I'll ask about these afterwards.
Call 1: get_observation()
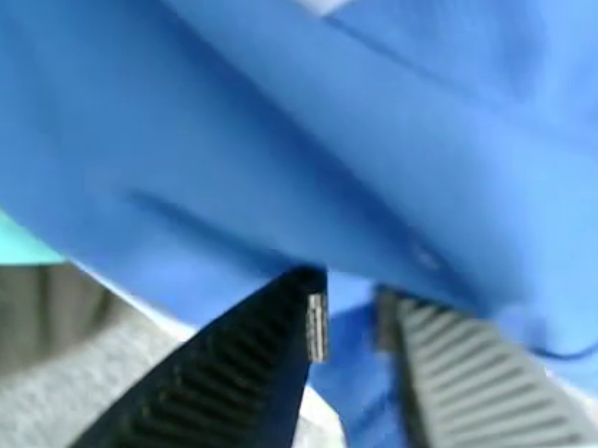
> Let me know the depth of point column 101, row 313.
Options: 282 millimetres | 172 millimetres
172 millimetres
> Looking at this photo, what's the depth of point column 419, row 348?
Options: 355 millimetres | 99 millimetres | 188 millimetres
99 millimetres
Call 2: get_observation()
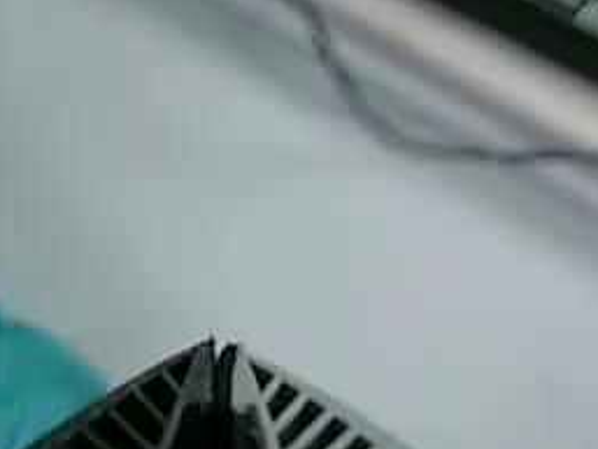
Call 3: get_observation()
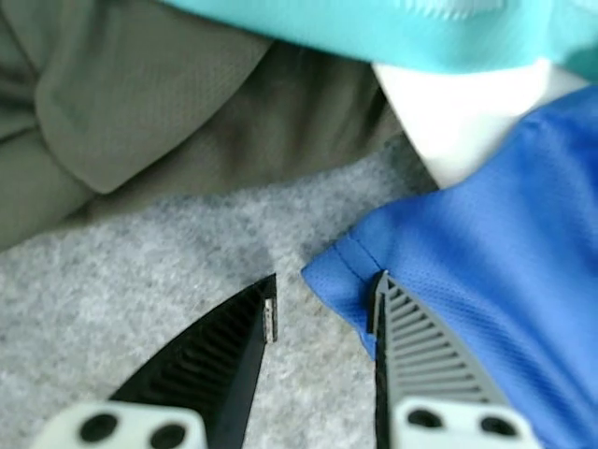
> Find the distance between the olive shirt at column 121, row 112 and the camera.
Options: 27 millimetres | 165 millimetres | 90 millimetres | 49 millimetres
90 millimetres
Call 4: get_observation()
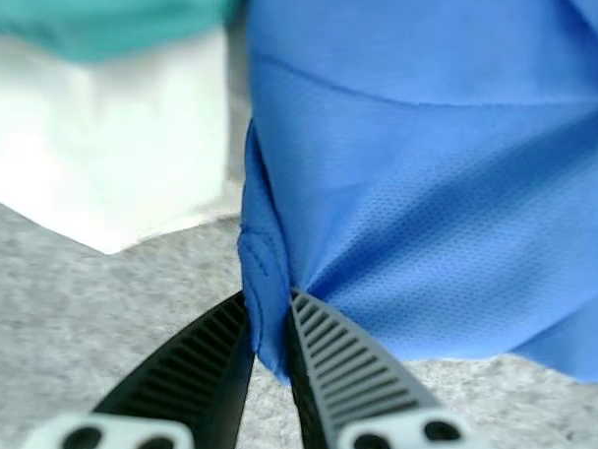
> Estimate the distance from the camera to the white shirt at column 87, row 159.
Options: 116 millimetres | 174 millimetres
116 millimetres
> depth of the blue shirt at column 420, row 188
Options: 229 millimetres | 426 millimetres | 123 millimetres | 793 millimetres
123 millimetres
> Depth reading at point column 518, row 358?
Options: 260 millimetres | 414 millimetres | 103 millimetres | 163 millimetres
163 millimetres
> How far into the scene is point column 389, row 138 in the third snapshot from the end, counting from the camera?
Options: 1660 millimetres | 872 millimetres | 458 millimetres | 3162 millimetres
458 millimetres
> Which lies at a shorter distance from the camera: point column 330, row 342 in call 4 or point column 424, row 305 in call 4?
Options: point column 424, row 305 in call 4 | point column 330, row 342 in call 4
point column 330, row 342 in call 4
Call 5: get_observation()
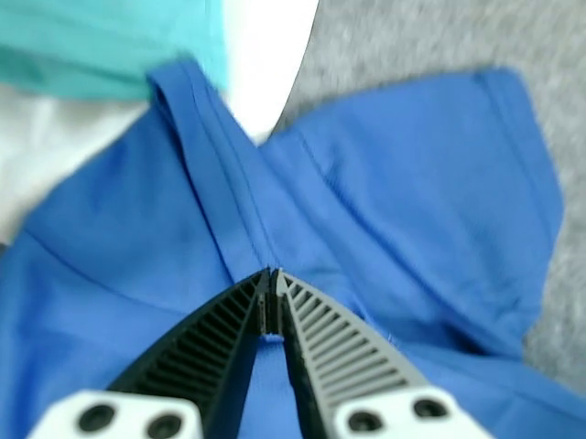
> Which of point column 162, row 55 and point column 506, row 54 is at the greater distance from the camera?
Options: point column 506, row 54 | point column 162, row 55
point column 506, row 54
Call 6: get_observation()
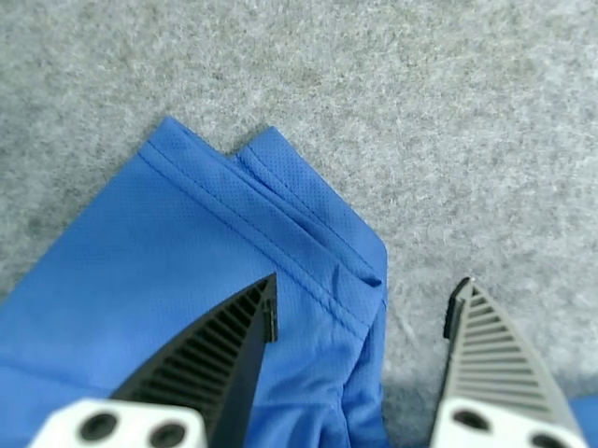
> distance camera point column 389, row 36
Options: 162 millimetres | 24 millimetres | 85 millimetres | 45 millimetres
162 millimetres
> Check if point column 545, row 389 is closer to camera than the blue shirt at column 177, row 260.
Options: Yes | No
Yes
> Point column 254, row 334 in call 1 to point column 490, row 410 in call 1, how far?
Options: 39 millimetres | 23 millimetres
39 millimetres
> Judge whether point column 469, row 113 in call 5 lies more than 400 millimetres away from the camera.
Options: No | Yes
No
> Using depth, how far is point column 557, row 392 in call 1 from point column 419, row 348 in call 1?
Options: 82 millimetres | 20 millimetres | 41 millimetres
20 millimetres
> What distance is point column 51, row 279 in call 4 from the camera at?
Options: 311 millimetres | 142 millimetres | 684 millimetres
142 millimetres
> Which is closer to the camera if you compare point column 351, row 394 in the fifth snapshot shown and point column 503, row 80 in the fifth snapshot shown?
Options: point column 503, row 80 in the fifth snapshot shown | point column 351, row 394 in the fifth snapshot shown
point column 351, row 394 in the fifth snapshot shown
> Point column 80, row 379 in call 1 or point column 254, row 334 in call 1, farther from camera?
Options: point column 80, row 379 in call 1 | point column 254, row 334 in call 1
point column 80, row 379 in call 1
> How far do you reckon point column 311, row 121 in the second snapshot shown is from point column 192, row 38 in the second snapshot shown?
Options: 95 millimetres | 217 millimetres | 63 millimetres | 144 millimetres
63 millimetres
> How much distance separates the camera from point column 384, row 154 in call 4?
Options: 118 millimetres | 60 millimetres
118 millimetres
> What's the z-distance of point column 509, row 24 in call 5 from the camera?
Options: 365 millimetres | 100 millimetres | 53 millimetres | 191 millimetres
191 millimetres
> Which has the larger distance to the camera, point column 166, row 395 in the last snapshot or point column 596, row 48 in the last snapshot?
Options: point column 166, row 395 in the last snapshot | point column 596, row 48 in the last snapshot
point column 596, row 48 in the last snapshot
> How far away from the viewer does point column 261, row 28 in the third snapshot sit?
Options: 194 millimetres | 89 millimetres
89 millimetres
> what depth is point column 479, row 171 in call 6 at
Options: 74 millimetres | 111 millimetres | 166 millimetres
166 millimetres
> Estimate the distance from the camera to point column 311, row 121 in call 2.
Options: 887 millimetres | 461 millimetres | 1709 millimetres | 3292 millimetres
461 millimetres
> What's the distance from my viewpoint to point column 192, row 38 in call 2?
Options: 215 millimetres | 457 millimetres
457 millimetres
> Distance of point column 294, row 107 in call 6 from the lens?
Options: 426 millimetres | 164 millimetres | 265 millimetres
164 millimetres
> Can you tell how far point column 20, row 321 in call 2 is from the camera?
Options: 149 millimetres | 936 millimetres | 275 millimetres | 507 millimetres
507 millimetres
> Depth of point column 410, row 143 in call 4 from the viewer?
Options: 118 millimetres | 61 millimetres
118 millimetres
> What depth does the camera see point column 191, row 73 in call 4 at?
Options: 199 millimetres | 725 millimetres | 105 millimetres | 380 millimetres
105 millimetres
